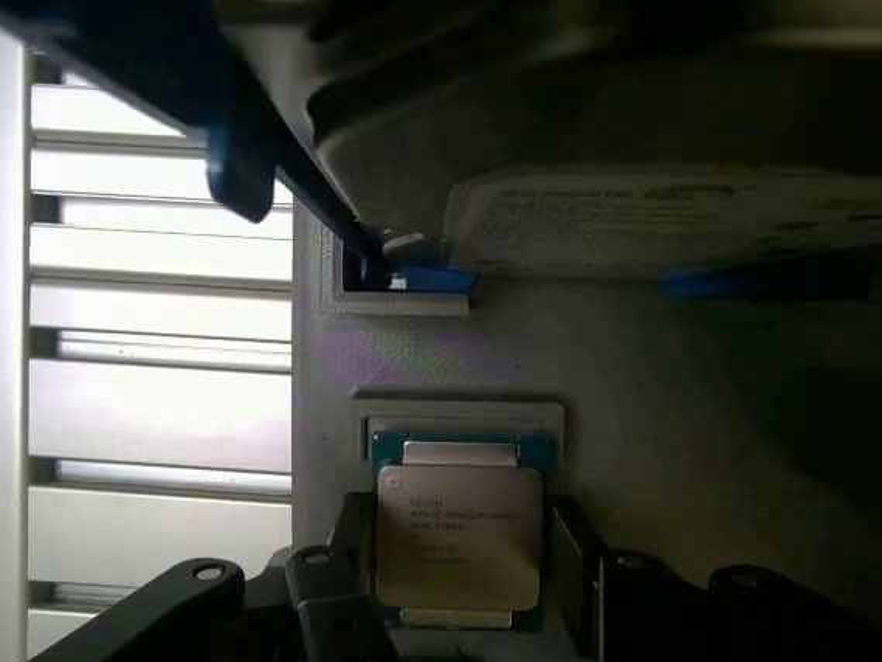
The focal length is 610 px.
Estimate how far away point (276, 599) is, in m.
0.098
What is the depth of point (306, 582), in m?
0.097
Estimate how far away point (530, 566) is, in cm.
14.0
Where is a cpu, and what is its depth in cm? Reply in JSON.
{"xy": [459, 538], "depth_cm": 14.1}
